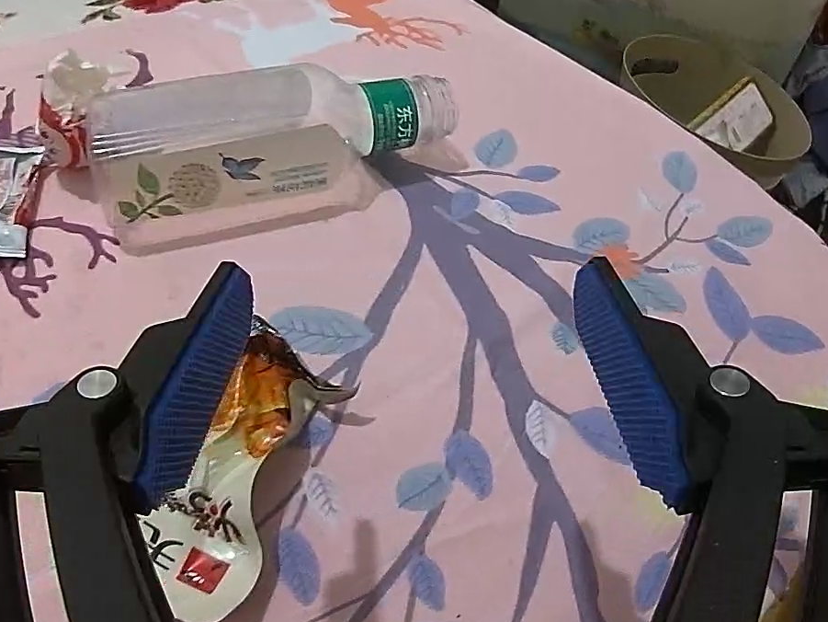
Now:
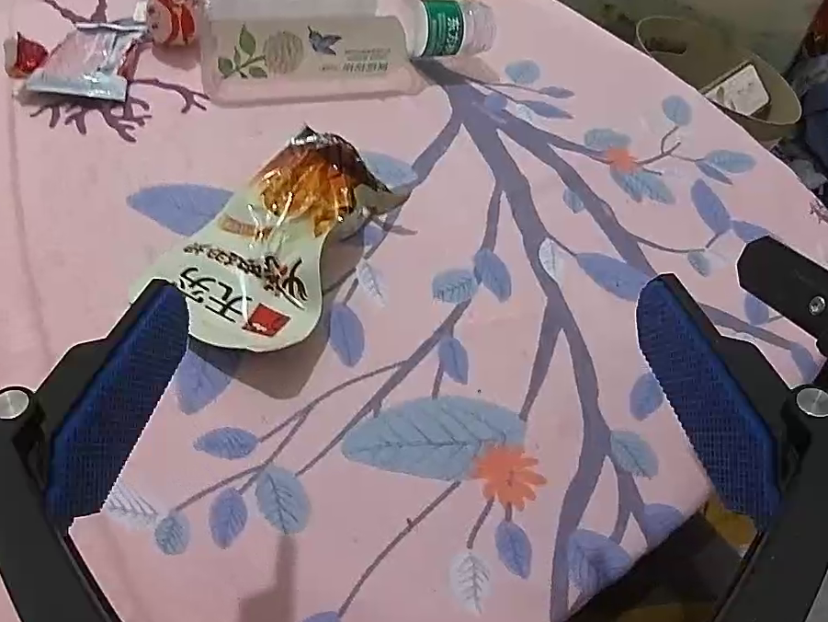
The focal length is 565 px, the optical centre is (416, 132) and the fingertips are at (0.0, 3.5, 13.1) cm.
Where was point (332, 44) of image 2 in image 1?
[253, 168]
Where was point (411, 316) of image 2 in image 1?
[373, 535]
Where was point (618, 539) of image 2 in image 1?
out of view
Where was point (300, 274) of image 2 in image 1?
[232, 517]
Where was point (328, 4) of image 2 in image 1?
[247, 107]
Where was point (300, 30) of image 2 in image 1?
[211, 160]
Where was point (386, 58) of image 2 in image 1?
[323, 172]
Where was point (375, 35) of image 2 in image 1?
[305, 149]
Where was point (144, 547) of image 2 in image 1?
out of view
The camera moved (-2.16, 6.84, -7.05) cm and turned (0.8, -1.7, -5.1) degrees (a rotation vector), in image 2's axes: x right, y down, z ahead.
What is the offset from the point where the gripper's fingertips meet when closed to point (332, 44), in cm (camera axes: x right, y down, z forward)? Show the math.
In image 1: (253, 168)
Lens distortion: small
With the camera's turn undone = (253, 168) rotated by (-0.8, 1.7, 5.1) degrees = (268, 162)
Parallax in y = 162 - 44 = 118 px
Pixels from centre = 162 - 132 = 30 px
Depth = (focal length · move down - pixels from centre · move ahead) / parallax = (565 · 6.84 - 30 · (-7.05)) / 118 = (3864.6 - (-211.5)) / 118 = 4076.1 / 118 = 34.5 cm
Right of the camera = (x - centre x) · depth / focal length = (332 - 416) · 34.5 / 565 = -5.1 cm
Down from the camera = (y - centre y) · depth / focal length = (44 - 132) · 34.5 / 565 = -5.4 cm
Offset = (right, down, depth) - fingertips = (-5.1, -5.4, 34.5) - (0.0, 3.5, 13.1) = (-5.1, -8.9, 21.4) cm
Between the fingers? no
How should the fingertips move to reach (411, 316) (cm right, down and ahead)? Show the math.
In image 1: (373, 535)
Lens distortion: too large to triangulate
Depth by eye ≈ 23.7 cm
Right of the camera ≈ -0.2 cm
Down from the camera ≈ 8.0 cm
Offset = (right, down, depth) - fingertips = (-0.2, 8.0, 23.7) - (0.0, 3.5, 13.1) = (-0.2, 4.5, 10.6) cm
Between the fingers? no
